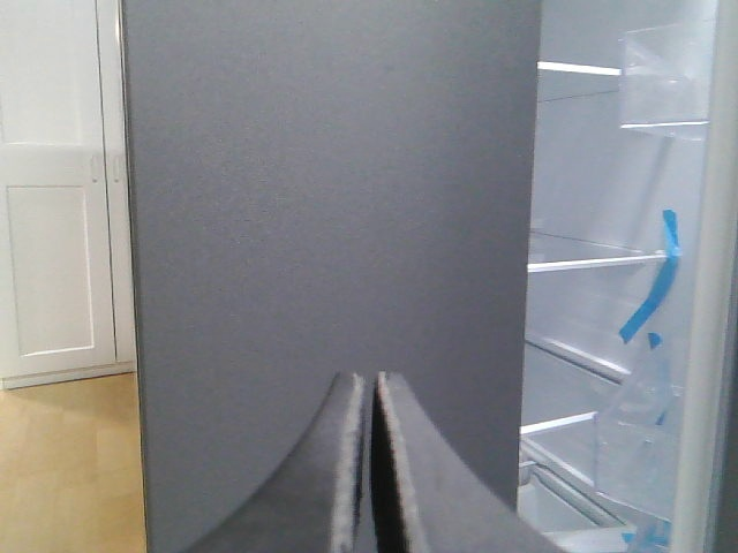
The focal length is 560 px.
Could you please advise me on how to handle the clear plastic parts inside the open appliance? Please hold them gently with both hands and avoid bending or knocking them, as clear plastic can crack.
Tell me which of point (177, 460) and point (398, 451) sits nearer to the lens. Point (398, 451)
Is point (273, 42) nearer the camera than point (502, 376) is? Yes
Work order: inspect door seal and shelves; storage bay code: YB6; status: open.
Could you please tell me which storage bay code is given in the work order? The storage bay code is YB6.
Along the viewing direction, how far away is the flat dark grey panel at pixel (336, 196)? ~57.2 cm
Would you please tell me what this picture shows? A large dark grey door panel stands open beside a white interior with shelves, clear plastic parts and strips of blue tape, with white cupboard doors and a light brown floor to the left and the dark gripper fingers at the bottom.
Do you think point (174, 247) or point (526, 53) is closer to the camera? Point (174, 247)
